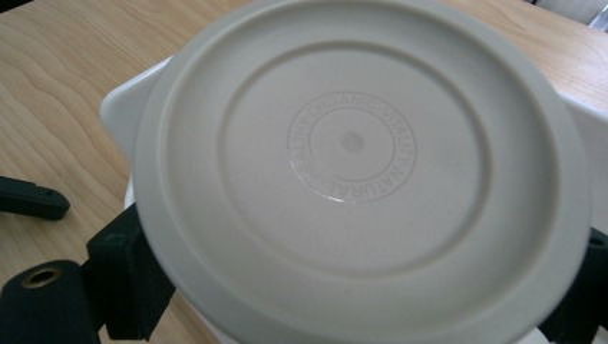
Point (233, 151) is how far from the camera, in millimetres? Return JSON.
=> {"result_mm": 75}
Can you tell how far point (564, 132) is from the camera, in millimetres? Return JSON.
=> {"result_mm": 72}
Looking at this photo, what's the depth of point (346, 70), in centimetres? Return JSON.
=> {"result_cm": 9}
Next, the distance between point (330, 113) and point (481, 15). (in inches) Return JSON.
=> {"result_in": 12}
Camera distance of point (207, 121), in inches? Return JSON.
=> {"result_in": 3}
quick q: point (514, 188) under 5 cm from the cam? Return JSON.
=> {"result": false}
